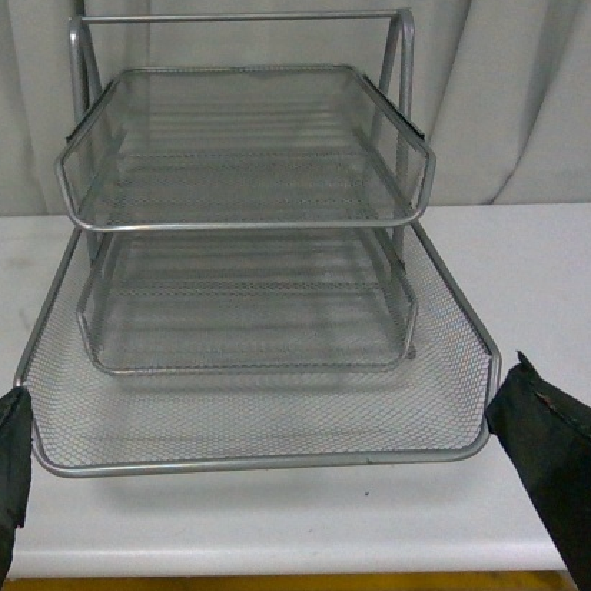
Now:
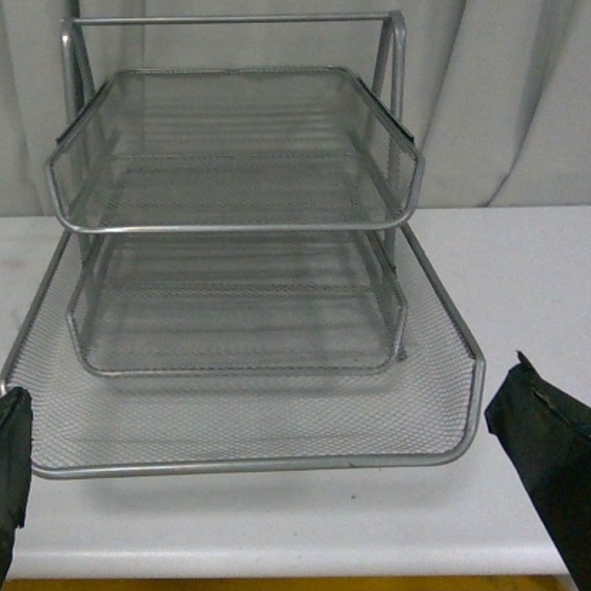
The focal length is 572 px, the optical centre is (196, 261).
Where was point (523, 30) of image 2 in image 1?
[528, 28]
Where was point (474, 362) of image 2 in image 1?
[490, 358]
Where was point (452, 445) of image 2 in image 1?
[469, 441]
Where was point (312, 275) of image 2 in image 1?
[319, 273]
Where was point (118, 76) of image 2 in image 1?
[123, 74]
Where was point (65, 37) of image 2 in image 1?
[72, 36]
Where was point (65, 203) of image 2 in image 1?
[76, 202]
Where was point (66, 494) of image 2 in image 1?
[79, 492]
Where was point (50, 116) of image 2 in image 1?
[55, 114]
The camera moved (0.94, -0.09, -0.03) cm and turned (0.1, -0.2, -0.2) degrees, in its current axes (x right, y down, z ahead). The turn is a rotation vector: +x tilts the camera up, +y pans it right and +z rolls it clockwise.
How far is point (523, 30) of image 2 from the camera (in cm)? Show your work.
In image 1: (528, 28)
Lens distortion: small
Without the rotation = (528, 28) rotated by (-0.1, 0.2, 0.2) degrees = (531, 30)
Parallax in x = 531 - 523 = 8 px, too small to triangulate
Depth ≈ 59.1 cm
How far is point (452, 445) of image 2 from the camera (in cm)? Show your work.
In image 1: (469, 441)
Lens distortion: small
Without the rotation = (469, 441) rotated by (-0.1, 0.2, 0.2) degrees = (471, 443)
Parallax in x = 471 - 452 = 19 px
Pixels from centre = 471 - 196 = 275 px
Depth = (focal length * move right - pixels from centre * move ahead) / parallax = (572 * 0.94 - 275 * (-0.03)) / 19 = (537.68 - (-8.25)) / 19 = 545.93 / 19 = 28.7 cm
